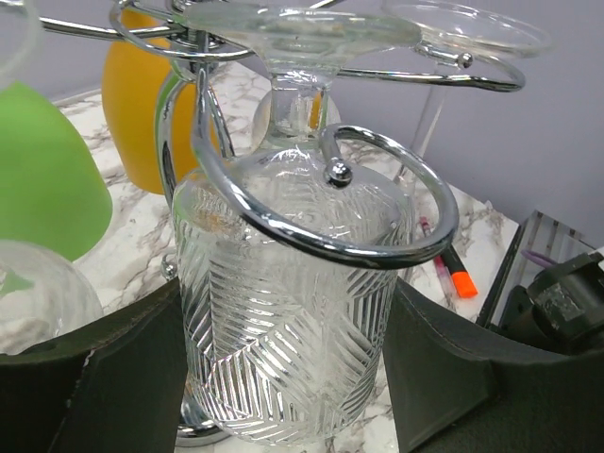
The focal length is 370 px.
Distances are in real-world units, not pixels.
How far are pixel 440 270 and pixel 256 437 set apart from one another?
46.5 cm

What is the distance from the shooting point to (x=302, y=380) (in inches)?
3.95

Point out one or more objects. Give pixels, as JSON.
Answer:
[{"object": "clear ribbed wine glass", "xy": [284, 330]}, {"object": "wine glass rack", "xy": [396, 249]}]

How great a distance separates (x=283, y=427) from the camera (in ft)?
0.35

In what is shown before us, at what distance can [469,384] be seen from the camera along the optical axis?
2.56 inches

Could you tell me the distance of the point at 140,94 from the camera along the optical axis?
0.742 feet

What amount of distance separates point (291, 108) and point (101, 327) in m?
0.07

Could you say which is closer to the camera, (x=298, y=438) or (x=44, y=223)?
(x=298, y=438)

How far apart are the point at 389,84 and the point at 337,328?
0.69 m

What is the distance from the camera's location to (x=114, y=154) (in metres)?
0.55

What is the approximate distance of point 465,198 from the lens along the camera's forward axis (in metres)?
0.66

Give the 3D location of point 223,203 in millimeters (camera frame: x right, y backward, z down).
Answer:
(-19, -88, -7)

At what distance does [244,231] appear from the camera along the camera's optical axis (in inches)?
3.32

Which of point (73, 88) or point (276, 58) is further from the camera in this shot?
point (73, 88)

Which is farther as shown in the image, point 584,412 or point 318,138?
point 318,138

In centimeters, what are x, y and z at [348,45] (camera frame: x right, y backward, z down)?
(0.9, -7.8, -3.9)

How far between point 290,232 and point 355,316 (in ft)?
0.11

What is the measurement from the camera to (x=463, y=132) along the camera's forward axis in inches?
26.21
